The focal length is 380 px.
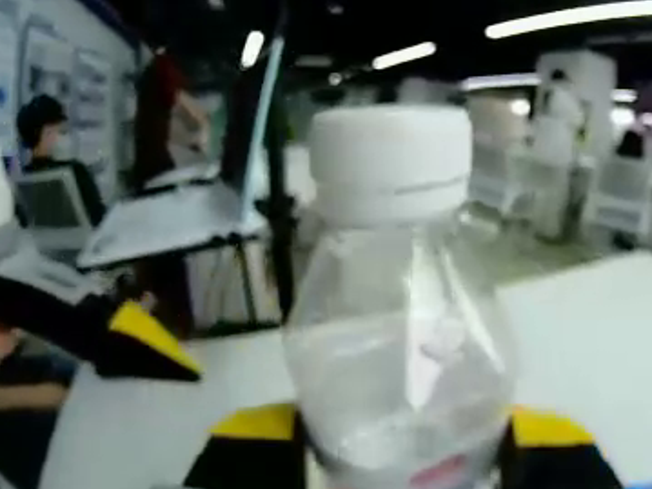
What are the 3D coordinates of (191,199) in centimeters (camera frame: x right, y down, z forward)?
(-26.2, -8.5, 71.1)

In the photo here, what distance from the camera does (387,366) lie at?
0.071m

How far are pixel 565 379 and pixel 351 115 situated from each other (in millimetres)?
447

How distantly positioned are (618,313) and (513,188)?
7.797 feet

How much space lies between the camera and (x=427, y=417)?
0.231 feet

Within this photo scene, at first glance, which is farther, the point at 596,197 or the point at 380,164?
the point at 596,197

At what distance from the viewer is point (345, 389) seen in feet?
0.245

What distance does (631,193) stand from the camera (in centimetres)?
201.3

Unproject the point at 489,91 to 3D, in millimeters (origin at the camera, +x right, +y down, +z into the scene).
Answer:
(2108, -2052, 4508)

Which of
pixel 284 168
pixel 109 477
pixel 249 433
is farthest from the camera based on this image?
pixel 284 168

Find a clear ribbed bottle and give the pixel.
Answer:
(400, 393)

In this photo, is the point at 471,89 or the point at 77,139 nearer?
the point at 77,139

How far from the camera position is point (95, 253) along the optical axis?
46.0 cm

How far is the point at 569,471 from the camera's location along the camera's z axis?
58 millimetres

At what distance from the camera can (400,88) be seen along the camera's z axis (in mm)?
4957

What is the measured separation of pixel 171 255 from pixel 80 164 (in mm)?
1372

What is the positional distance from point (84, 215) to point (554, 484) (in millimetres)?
1762

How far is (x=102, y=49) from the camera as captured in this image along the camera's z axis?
3.220 m
